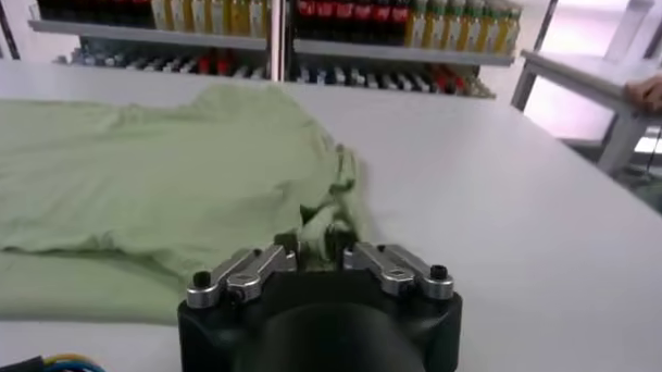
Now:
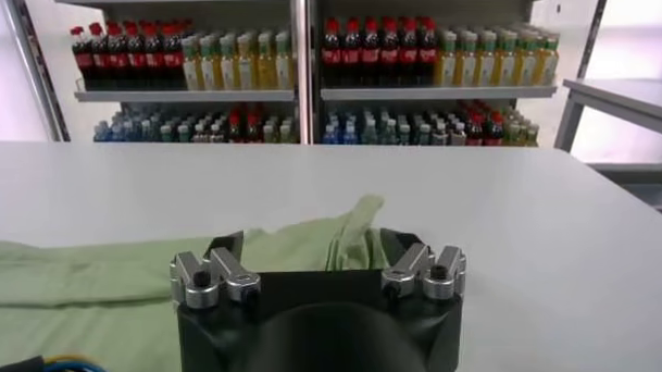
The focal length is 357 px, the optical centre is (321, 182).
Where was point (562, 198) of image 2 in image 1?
[499, 142]
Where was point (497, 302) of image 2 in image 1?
[435, 210]
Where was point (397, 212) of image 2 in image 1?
[361, 144]
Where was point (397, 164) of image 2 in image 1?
[363, 107]
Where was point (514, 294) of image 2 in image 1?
[450, 205]
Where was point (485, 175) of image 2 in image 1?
[439, 121]
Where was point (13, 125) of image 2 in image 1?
out of view
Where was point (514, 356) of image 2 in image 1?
[443, 243]
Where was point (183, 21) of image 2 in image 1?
out of view
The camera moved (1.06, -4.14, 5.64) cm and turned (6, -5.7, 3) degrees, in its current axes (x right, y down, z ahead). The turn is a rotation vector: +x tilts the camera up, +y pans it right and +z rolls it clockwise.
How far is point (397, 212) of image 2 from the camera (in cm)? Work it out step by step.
Same point in image 1: (361, 144)
Lens distortion: small
With the camera's turn undone = (361, 144) rotated by (-6, 5.7, -3) degrees = (396, 178)
Parallax in y = 178 - 212 = -34 px
Pixels from centre = 178 - 182 = -4 px
Depth = (focal length * move down - pixels from centre * move ahead) / parallax = (357 * (-4.14) - (-4) * 5.64) / (-34) = (-1477.98 - (-22.56)) / (-34) = -1455.42 / (-34) = 42.8 cm
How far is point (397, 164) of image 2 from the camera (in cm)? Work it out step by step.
Same point in image 1: (363, 107)
Lens distortion: small
With the camera's turn undone = (363, 107) rotated by (-6, 5.7, -3) degrees = (396, 141)
Parallax in y = 141 - 164 = -23 px
Pixels from centre = 141 - 182 = -41 px
Depth = (focal length * move down - pixels from centre * move ahead) / parallax = (357 * (-4.14) - (-41) * 5.64) / (-23) = (-1477.98 - (-231.24)) / (-23) = -1246.74 / (-23) = 54.2 cm
